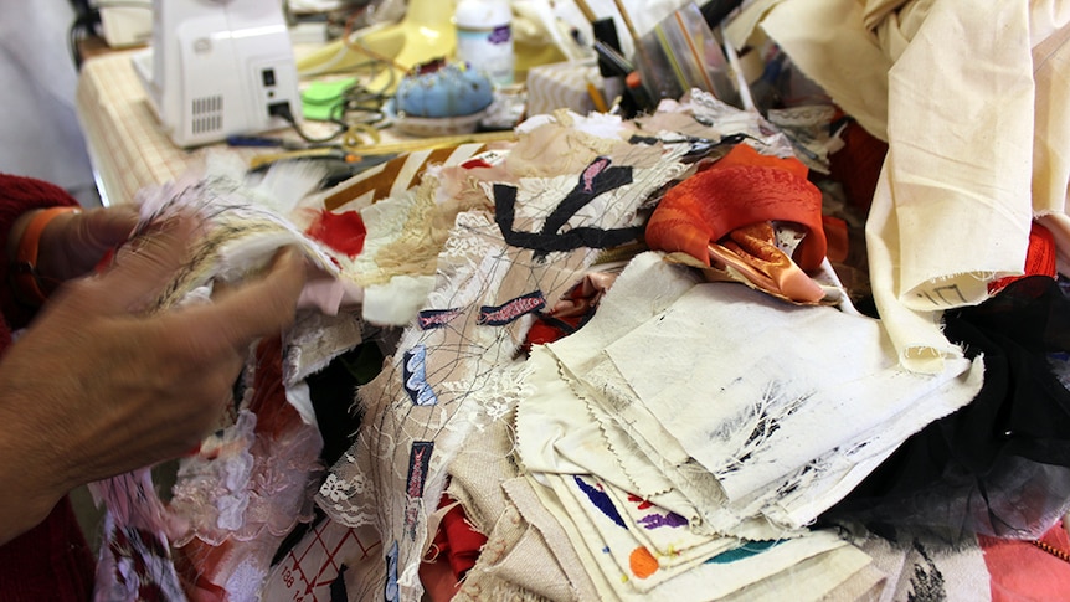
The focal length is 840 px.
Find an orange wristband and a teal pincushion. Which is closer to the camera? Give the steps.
Orange wristband: pixel (30, 255), depth ≈ 55.1 cm
Teal pincushion: pixel (442, 91), depth ≈ 86.3 cm
Compare the depths: 55.1 < 86.3
Closer to the camera: orange wristband
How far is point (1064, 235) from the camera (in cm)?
47.0
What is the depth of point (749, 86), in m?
0.71
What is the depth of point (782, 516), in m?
0.38
